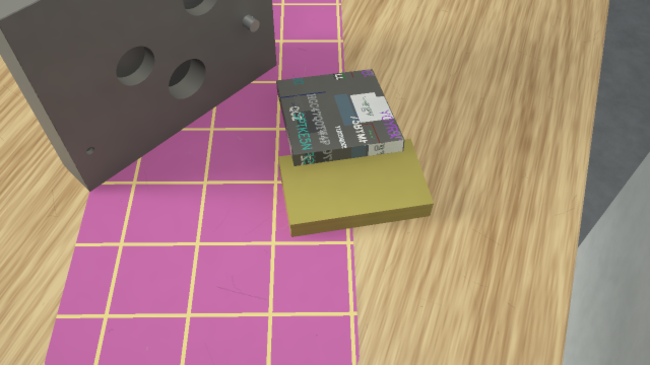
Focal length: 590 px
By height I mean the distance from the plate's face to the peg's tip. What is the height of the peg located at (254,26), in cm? roughly 1.0 cm
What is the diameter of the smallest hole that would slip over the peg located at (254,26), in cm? roughly 1.0 cm
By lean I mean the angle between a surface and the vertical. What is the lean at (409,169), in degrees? roughly 90 deg
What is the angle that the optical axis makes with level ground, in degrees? roughly 54 deg
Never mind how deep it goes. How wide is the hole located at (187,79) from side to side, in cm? roughly 3.7 cm
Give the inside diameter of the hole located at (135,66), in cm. roughly 3.2 cm
